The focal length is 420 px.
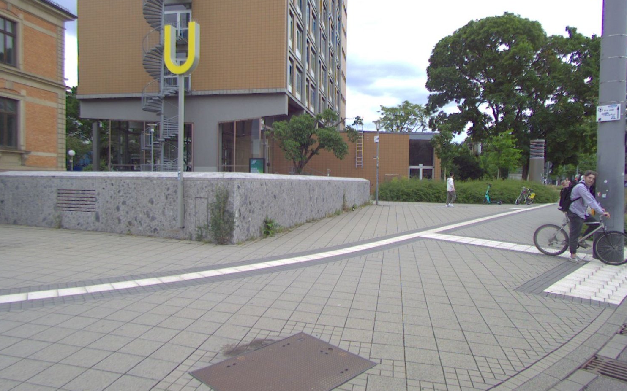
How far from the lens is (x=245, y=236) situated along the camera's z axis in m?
8.95

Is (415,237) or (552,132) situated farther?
(552,132)

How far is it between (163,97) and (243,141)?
24.2ft

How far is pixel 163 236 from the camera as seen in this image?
901cm

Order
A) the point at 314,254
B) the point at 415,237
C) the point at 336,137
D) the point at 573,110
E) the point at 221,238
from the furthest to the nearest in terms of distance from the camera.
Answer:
the point at 573,110 > the point at 336,137 > the point at 415,237 > the point at 221,238 > the point at 314,254

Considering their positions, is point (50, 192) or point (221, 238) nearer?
point (221, 238)

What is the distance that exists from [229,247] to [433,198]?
2070 cm

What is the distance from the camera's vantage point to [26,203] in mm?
10403

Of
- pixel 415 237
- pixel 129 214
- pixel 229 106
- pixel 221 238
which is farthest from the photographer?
pixel 229 106

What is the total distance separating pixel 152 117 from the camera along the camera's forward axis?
109 ft

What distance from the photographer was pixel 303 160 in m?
34.9

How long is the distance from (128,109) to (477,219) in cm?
2920

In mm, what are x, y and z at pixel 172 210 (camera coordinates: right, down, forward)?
(-3054, 313, 8996)

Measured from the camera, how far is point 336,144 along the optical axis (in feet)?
96.9

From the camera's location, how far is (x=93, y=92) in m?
33.8

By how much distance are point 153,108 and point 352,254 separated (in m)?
26.8

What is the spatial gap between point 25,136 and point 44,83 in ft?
10.8

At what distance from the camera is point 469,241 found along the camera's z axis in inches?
388

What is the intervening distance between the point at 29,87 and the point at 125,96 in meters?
10.5

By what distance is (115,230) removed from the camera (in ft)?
31.1

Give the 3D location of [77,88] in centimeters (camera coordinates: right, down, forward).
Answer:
(-1954, -848, 3397)

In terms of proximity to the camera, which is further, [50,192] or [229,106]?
[229,106]

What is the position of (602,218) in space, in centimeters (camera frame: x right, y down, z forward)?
(554, 43, 822)
